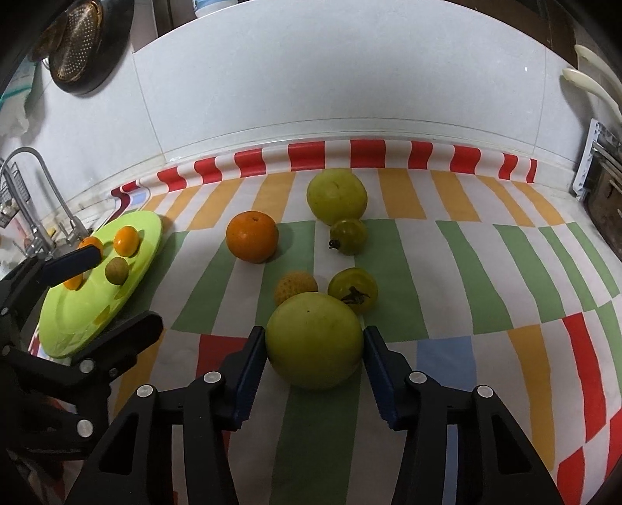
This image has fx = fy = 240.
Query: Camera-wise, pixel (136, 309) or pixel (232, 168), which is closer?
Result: pixel (136, 309)
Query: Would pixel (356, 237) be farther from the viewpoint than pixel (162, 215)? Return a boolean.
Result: false
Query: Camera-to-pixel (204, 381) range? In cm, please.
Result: 7.1
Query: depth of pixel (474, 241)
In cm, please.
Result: 17.8
